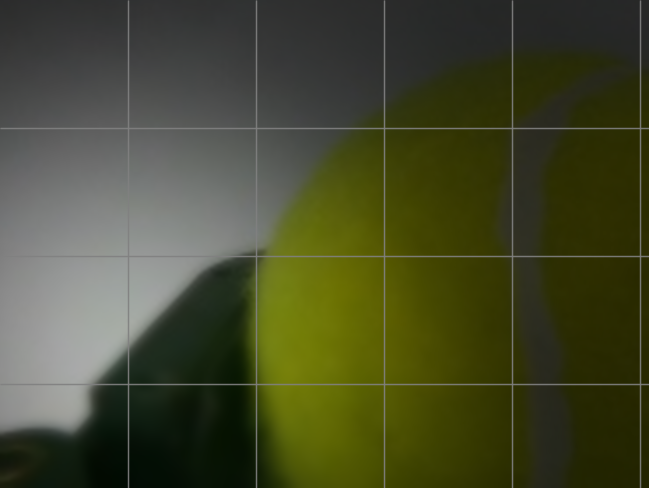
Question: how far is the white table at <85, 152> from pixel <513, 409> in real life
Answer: 0.204 metres

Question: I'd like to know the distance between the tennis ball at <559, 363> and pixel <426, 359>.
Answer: 0.011 metres

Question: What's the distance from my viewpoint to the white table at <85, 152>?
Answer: 0.241 metres

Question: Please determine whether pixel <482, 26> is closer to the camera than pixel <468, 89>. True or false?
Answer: False

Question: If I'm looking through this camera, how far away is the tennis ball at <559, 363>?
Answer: 0.058 metres

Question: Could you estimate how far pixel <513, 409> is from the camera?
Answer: 0.059 metres

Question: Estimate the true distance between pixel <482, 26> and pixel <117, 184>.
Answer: 0.118 metres

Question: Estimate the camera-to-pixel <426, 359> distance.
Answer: 0.062 metres

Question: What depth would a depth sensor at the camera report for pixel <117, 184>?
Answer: 0.236 metres

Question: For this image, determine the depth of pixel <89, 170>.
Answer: 0.239 metres

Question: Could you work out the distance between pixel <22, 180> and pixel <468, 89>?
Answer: 0.196 metres

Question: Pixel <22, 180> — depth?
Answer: 0.242 metres

